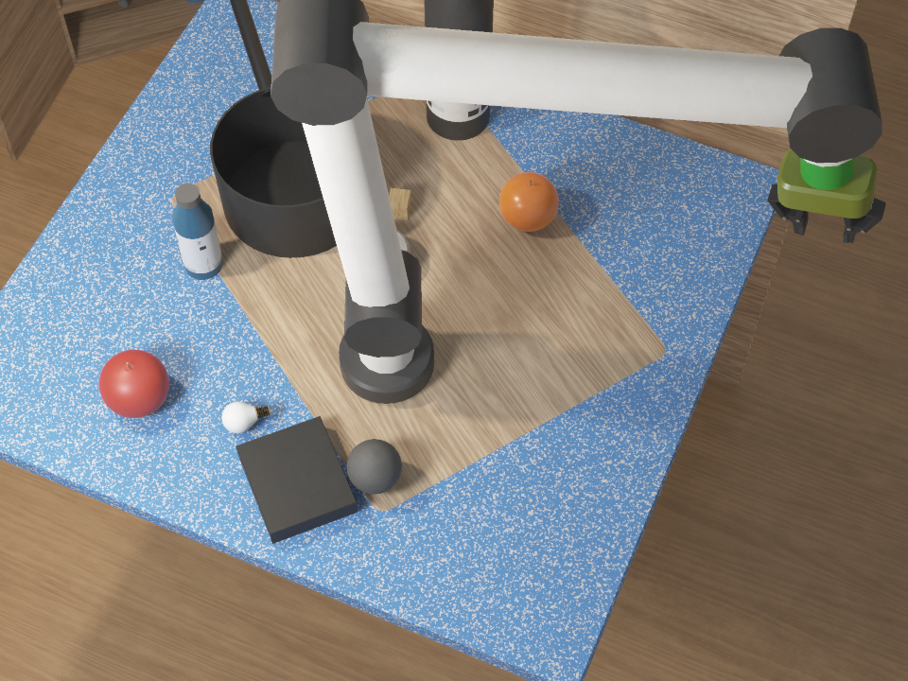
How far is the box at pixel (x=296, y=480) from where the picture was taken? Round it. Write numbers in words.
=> Six feet.
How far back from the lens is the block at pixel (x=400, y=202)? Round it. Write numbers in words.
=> Seven feet.
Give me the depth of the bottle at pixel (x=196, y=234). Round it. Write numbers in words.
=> Six feet.
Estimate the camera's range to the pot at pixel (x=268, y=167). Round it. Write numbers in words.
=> Seven feet.
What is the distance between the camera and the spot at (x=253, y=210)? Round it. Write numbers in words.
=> Seven feet.
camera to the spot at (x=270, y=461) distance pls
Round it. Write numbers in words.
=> Six feet.
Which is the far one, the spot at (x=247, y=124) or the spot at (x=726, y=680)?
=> The spot at (x=726, y=680).
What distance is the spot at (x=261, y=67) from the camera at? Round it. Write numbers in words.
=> Seven feet.
